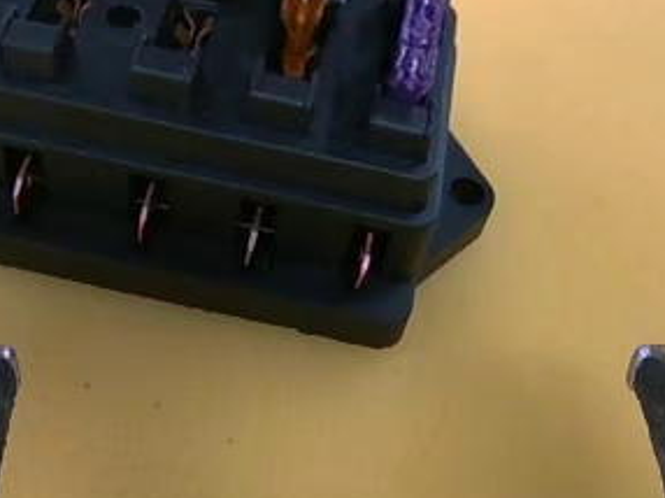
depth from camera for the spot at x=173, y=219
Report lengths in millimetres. around 121 millimetres
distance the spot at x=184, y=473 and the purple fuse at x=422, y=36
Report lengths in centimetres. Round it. around 6 centimetres
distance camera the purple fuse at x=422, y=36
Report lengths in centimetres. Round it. around 12 centimetres
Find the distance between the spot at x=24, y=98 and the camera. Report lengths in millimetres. around 110 millimetres
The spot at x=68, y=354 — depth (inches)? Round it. around 5 inches
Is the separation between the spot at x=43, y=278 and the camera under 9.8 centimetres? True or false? false
